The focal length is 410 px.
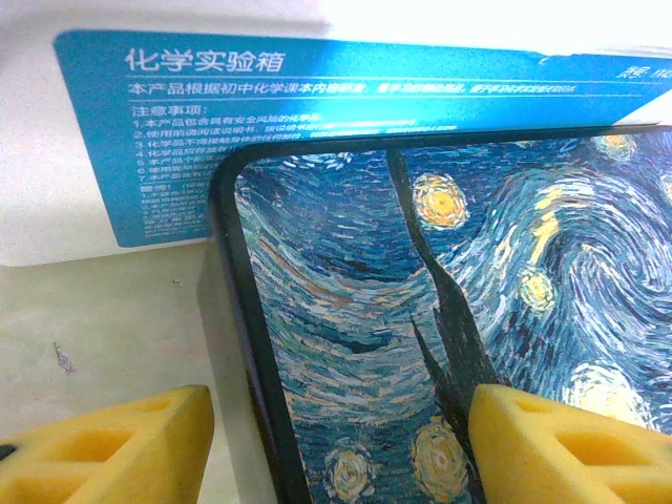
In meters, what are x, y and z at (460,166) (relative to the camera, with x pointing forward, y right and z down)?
(0.120, 0.036, -0.025)

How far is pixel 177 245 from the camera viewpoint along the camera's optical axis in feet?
0.536

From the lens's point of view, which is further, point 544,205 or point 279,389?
point 544,205

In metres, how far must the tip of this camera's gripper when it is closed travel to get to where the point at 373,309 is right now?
0.018

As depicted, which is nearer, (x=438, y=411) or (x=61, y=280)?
(x=438, y=411)

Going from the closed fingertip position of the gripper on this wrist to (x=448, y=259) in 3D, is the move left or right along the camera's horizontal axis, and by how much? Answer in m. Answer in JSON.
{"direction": "right", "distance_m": 0.028}

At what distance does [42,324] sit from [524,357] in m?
0.154

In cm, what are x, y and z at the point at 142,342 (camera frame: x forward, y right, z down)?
(15.0, -7.1, 3.3)

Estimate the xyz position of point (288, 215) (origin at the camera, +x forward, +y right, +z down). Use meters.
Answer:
(0.098, -0.011, -0.009)

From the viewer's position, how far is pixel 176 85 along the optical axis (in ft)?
0.247

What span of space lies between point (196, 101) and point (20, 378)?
0.384 ft

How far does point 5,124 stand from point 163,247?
9.4 centimetres

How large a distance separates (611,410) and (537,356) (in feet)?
0.086

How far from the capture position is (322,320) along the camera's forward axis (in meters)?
0.091

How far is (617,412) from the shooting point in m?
0.109

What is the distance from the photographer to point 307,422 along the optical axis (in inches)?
3.26

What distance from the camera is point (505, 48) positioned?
0.299 feet

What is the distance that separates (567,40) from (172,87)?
87 millimetres

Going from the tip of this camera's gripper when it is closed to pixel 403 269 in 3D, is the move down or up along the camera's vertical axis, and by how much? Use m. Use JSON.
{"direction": "up", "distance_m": 0.025}

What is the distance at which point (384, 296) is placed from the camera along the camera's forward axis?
9.7 cm

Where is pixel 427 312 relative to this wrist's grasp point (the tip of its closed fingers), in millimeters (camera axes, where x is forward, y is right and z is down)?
(5, 21, -15)

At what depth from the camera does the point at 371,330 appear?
94 mm

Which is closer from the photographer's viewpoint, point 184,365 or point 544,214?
point 544,214

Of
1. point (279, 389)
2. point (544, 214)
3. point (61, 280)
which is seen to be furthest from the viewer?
point (61, 280)

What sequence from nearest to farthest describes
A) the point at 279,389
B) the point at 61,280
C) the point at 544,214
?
1. the point at 279,389
2. the point at 544,214
3. the point at 61,280

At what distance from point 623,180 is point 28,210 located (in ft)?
0.600

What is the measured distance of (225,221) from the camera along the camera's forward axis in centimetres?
9.4
